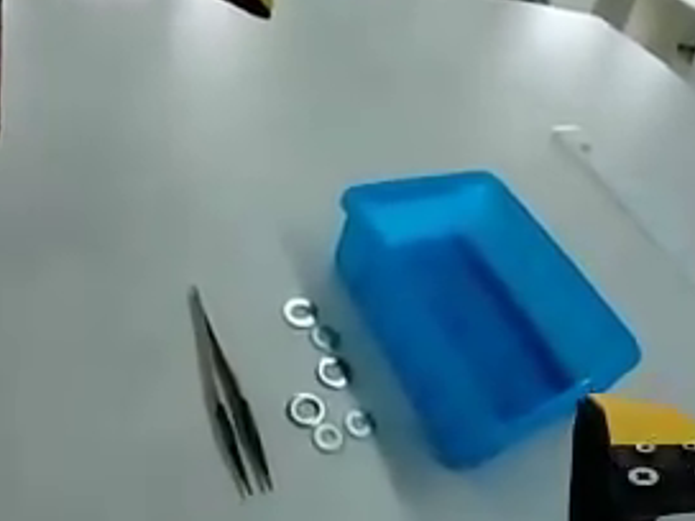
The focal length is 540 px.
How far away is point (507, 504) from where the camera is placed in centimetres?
25.1

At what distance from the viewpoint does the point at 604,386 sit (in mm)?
252

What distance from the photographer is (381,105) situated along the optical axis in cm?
49.5

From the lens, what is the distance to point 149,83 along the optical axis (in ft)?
1.407

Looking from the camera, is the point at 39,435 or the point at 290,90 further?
the point at 290,90

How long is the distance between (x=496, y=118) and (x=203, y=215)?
0.341 meters

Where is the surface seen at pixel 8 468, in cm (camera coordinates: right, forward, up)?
(-14.3, 19.3, -10.0)

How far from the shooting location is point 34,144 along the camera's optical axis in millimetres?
338

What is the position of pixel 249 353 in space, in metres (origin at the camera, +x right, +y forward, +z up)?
(-0.050, 0.277, -0.050)

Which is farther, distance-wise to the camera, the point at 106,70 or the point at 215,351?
the point at 106,70

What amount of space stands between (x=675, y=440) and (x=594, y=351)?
8.75 inches

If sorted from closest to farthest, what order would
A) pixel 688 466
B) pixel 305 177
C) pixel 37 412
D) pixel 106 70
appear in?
pixel 688 466
pixel 37 412
pixel 305 177
pixel 106 70

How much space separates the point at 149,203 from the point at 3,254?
10.1 centimetres

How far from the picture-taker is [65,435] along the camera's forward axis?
21.4cm

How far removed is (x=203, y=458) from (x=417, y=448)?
10.5 centimetres

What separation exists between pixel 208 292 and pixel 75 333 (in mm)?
78

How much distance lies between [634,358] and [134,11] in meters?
0.580

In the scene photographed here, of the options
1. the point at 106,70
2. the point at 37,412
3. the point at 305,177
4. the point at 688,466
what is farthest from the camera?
the point at 106,70

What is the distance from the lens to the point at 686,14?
2.561 metres

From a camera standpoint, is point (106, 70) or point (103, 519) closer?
point (103, 519)

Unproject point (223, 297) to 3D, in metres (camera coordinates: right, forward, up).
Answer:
(-0.069, 0.297, -0.022)

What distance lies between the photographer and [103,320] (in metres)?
0.263

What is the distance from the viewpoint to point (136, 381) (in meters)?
0.246
